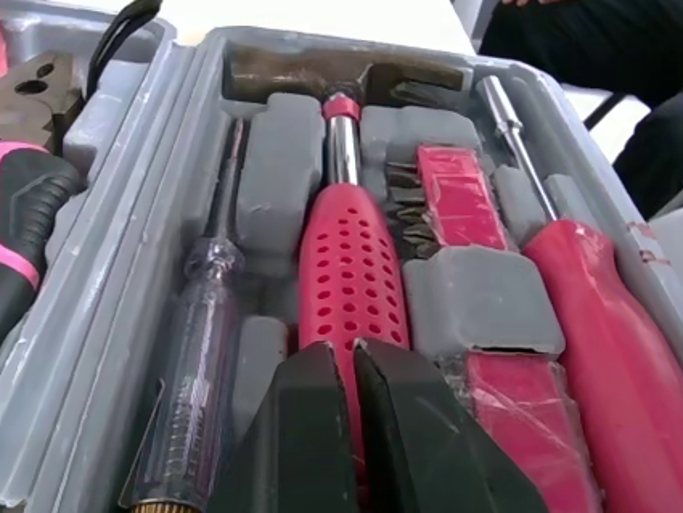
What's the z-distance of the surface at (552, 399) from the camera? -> 11.1cm
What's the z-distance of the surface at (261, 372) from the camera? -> 11.1cm
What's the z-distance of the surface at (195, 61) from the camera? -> 18.0cm
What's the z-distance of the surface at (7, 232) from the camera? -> 11.4cm
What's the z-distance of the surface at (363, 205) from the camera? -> 14.4cm
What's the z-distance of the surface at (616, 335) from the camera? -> 11.9cm
